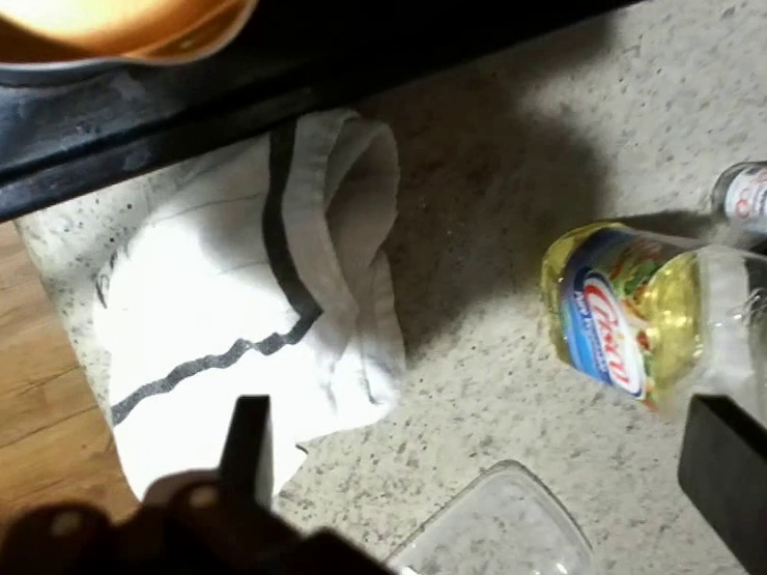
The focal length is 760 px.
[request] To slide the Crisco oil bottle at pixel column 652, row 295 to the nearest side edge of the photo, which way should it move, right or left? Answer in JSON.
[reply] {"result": "right"}
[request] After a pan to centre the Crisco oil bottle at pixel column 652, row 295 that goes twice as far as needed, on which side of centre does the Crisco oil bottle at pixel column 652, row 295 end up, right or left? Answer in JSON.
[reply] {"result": "left"}
